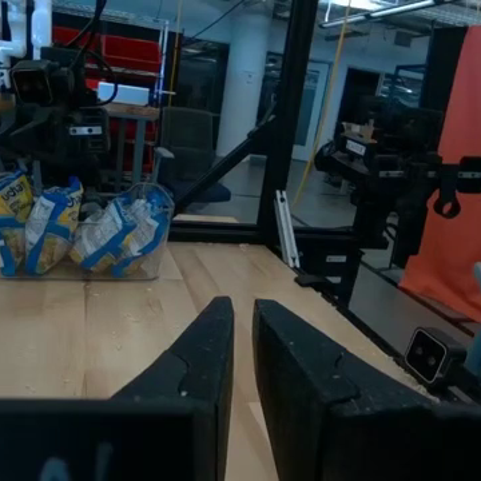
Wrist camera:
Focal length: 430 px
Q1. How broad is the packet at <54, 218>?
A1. 0.056 m.

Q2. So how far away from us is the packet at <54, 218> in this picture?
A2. 0.531 m.

